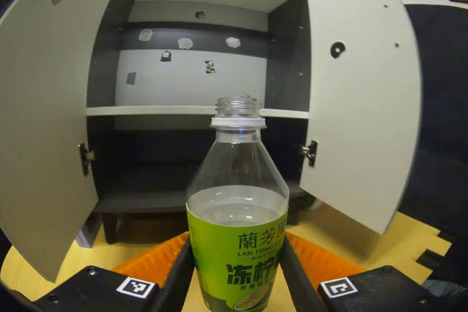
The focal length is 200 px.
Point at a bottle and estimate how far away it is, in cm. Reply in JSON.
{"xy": [237, 194], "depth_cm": 9.8}
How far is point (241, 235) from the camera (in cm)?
9.2
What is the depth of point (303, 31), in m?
0.43
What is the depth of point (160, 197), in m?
0.37
